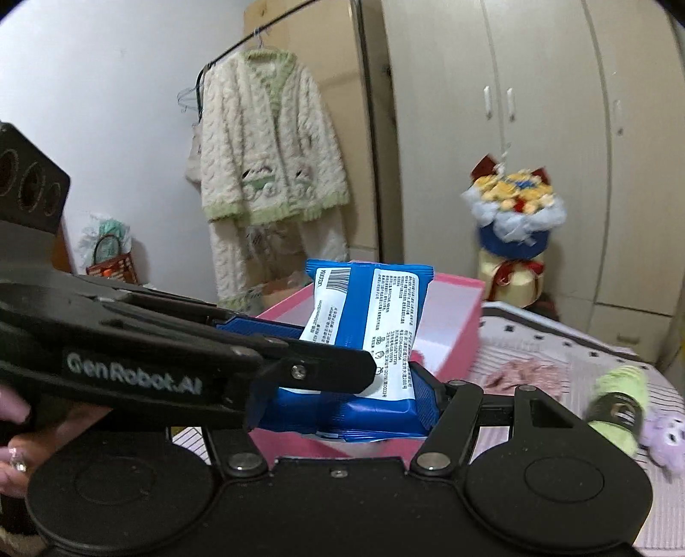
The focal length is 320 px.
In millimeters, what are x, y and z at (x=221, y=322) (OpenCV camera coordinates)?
(-57, 12, 150)

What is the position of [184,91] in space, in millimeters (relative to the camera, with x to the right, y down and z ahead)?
(-752, -1007, 1190)

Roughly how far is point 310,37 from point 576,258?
4.510ft

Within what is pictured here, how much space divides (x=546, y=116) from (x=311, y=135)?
0.835 metres

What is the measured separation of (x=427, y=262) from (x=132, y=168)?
1349 mm

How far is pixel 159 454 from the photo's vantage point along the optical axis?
2.09 inches

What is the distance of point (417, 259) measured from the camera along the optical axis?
1.125 m

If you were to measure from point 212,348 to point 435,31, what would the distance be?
1152 mm

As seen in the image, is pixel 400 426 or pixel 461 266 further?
pixel 461 266

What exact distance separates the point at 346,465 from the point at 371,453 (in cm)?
13.8

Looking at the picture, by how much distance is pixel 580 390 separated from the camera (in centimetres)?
31.7

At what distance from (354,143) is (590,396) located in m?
1.189

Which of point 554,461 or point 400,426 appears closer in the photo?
point 554,461

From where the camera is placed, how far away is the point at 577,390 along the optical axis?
1.042ft

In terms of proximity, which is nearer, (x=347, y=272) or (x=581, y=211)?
(x=347, y=272)

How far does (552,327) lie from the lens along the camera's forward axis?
1.555 feet

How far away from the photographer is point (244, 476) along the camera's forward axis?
0.052 meters

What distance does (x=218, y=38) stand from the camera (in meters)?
1.206

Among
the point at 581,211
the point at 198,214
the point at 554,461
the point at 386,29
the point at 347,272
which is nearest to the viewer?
the point at 554,461

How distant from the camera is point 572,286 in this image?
0.837m

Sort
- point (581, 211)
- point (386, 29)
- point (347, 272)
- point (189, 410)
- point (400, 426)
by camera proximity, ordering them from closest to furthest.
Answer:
point (189, 410)
point (400, 426)
point (347, 272)
point (581, 211)
point (386, 29)

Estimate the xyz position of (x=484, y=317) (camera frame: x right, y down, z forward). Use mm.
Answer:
(258, 34, 522)

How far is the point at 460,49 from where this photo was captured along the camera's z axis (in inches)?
28.59
